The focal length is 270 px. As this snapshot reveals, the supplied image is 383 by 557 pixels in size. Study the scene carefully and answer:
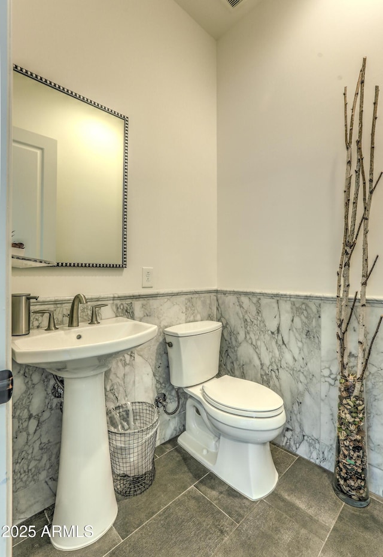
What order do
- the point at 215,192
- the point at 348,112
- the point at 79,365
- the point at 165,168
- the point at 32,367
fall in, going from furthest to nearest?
the point at 215,192
the point at 165,168
the point at 348,112
the point at 32,367
the point at 79,365

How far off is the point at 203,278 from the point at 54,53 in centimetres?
150

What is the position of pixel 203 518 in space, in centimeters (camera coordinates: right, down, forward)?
(5, 107, 119)

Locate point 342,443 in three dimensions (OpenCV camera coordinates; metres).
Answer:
(0.74, 0.81, 1.30)

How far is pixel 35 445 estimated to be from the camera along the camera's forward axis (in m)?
1.21

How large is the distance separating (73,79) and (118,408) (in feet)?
5.70

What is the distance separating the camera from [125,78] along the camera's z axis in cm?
154

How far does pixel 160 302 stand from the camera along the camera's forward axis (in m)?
1.71

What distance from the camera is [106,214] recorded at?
1.46 metres

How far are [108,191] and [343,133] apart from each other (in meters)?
1.33

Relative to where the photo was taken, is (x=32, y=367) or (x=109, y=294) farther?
(x=109, y=294)

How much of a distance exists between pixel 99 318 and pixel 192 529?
3.38ft

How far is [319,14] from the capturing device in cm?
153

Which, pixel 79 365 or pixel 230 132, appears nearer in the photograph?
pixel 79 365

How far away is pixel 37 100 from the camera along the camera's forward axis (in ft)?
3.98

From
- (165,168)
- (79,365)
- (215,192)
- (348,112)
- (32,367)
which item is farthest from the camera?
(215,192)

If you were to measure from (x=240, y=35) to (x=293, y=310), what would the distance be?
202 centimetres

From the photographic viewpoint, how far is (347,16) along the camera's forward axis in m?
1.43

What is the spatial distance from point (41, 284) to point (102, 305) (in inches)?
11.5

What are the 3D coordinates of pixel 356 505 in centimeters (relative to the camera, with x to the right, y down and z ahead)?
(78, 108, 126)

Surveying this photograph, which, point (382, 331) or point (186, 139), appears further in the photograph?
point (186, 139)

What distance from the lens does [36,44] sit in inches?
47.6

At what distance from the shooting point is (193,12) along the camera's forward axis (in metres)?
1.89
